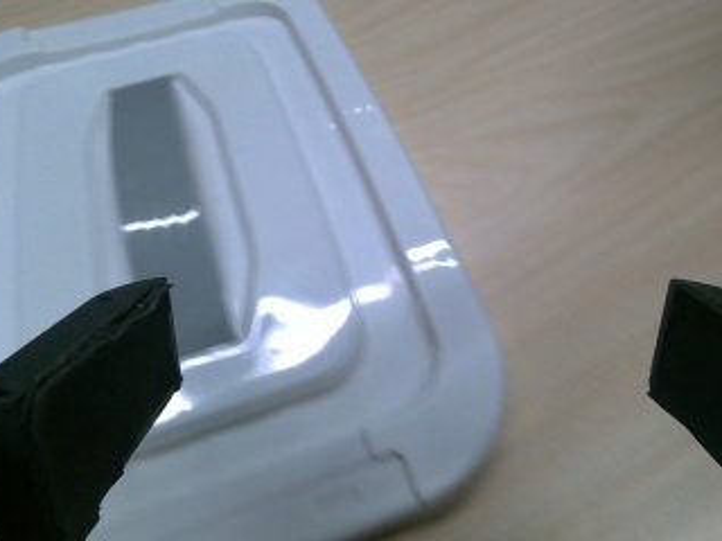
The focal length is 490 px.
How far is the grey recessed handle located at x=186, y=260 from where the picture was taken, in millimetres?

About 170 mm

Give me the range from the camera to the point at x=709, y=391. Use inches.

About 3.0 in

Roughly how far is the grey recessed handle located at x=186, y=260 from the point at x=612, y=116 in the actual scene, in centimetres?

About 17.8 cm

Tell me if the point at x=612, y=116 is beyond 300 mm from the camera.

No

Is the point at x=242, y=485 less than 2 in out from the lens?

No

